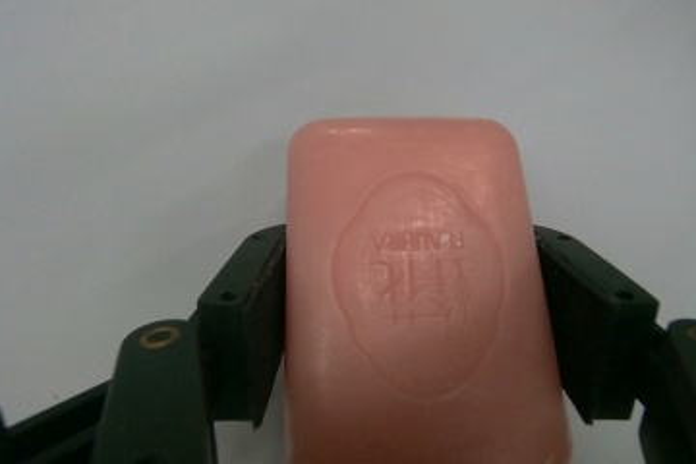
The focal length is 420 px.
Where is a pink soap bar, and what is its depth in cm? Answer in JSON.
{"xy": [424, 379], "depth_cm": 7.2}
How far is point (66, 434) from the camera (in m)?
0.06
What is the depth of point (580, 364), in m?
0.07
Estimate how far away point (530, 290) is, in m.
0.08
